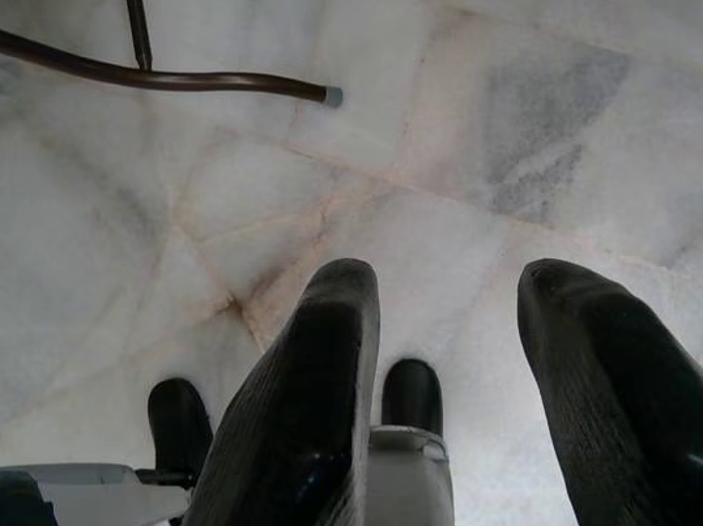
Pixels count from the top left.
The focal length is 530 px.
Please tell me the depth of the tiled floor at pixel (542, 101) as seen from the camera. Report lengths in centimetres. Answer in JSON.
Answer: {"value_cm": 65.7}
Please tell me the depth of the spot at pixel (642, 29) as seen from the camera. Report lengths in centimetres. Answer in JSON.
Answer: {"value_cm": 64.7}
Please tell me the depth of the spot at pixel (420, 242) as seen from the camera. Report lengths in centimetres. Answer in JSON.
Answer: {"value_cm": 66.2}
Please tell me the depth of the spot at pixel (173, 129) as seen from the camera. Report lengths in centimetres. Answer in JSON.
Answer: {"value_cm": 73.3}
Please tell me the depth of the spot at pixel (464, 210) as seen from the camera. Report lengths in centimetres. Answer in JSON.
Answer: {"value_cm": 65.7}
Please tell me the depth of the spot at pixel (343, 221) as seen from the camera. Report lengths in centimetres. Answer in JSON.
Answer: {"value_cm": 68.0}
